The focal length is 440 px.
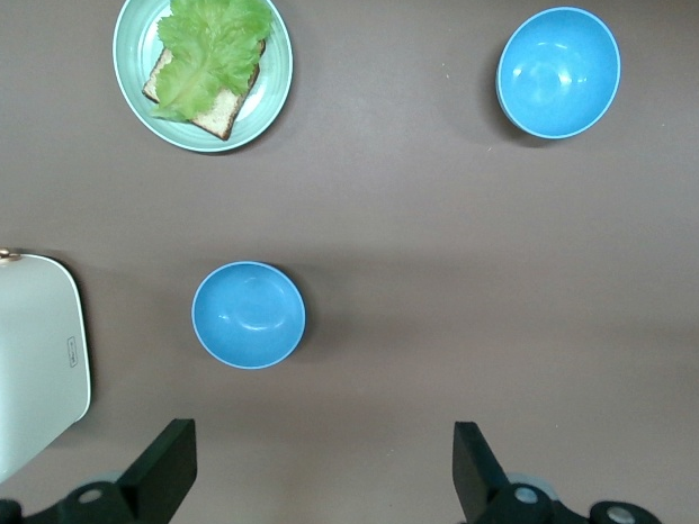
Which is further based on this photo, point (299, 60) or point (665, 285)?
point (665, 285)

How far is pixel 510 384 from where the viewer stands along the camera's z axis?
0.590 meters

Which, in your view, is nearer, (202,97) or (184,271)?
(202,97)

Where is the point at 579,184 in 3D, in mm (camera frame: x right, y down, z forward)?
(286, -96, 537)

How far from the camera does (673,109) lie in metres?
0.520

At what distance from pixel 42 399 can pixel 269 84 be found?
42.9 centimetres

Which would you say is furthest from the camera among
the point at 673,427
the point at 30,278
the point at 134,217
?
the point at 673,427

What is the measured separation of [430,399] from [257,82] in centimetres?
46.2

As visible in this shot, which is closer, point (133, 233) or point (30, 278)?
point (30, 278)

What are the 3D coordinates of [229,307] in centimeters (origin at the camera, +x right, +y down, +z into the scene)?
(-15.2, 5.7, 55.1)

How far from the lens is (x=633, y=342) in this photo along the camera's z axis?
57.9 centimetres

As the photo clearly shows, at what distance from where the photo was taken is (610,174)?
0.535 m

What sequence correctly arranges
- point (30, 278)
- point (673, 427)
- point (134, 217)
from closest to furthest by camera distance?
point (30, 278)
point (134, 217)
point (673, 427)

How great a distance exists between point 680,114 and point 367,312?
45.2 centimetres

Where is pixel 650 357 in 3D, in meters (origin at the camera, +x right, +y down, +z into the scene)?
(0.410, 0.130, 0.583)

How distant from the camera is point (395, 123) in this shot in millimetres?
523

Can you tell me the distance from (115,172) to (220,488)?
0.454 m

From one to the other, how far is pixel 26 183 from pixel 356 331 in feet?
1.465

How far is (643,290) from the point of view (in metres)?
0.565

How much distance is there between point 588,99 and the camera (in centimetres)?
49.7

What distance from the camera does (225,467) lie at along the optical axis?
61.4cm

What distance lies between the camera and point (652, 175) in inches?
21.08

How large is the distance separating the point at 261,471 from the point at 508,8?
676 millimetres
